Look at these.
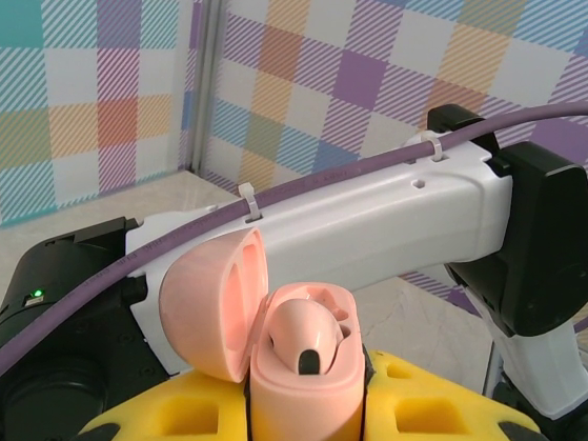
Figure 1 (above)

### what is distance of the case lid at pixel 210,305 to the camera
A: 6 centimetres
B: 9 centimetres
A

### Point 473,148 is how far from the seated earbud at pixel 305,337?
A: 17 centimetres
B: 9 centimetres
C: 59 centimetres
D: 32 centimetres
A

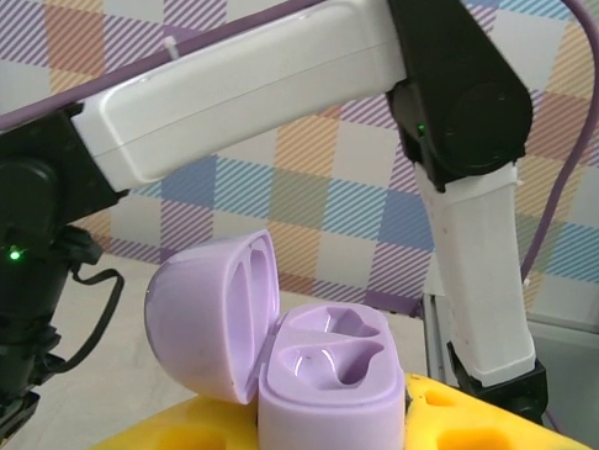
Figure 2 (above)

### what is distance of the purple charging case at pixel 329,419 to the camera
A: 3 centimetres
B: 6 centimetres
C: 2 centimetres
B

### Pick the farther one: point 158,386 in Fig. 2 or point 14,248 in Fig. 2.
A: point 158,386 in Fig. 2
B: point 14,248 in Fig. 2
A

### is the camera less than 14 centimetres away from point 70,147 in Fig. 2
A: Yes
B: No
B

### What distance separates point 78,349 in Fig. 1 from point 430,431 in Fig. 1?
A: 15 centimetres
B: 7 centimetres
A

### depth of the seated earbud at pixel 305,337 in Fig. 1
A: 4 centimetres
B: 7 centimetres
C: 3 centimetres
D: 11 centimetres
B

